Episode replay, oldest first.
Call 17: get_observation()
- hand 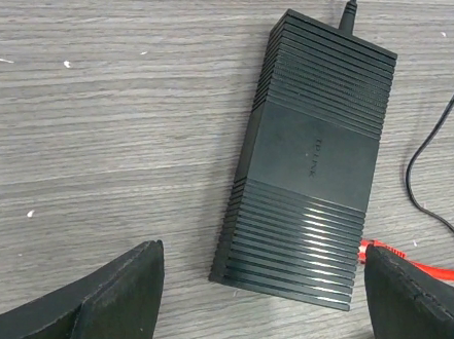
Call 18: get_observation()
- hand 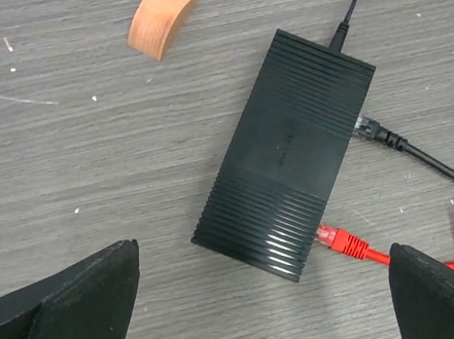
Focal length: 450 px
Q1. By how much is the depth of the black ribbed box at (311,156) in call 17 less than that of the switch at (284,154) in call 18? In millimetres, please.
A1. 41 millimetres

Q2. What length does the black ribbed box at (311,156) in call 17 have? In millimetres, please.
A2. 138 millimetres

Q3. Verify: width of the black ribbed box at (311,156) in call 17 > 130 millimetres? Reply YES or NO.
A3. NO

